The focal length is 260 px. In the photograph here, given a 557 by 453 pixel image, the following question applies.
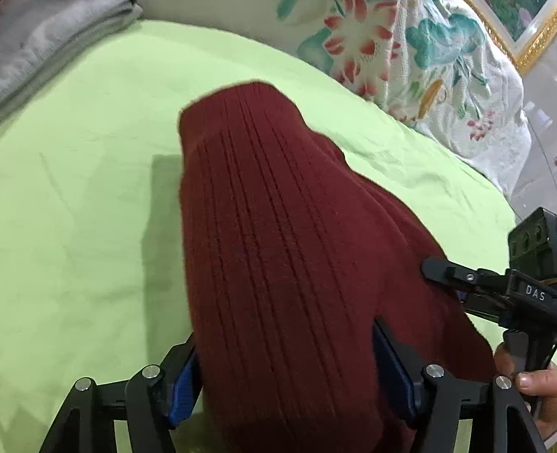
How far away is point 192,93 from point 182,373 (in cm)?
27.3

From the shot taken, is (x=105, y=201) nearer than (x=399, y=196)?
Yes

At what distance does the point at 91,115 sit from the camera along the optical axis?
17.9cm

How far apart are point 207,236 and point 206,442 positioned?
0.11 m

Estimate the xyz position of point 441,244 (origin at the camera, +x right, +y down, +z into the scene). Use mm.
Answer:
(244, 21, 329)

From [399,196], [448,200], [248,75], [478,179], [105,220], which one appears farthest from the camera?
[478,179]

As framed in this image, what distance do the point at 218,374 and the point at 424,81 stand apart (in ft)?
2.06

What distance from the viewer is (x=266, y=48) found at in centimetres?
36.9

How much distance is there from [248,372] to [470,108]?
2.504ft

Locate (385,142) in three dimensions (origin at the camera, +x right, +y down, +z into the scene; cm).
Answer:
(18.0, -14.7, 39.9)

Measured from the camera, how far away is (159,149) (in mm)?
193

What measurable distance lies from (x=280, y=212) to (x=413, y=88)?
551 mm

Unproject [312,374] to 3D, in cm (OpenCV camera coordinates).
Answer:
(1.0, 4.6, 7.1)

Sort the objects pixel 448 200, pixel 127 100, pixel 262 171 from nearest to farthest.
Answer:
pixel 262 171 → pixel 127 100 → pixel 448 200

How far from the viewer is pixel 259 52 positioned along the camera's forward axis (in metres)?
0.35

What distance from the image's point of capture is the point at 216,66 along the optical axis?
0.29m

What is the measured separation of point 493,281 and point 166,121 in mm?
299

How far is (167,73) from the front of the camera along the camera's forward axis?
248 millimetres

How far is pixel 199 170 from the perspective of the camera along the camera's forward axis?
12.6 cm

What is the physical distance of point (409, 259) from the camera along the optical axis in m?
0.17

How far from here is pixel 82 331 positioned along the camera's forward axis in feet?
0.33

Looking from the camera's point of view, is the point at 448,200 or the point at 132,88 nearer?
the point at 132,88

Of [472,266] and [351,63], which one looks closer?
[472,266]
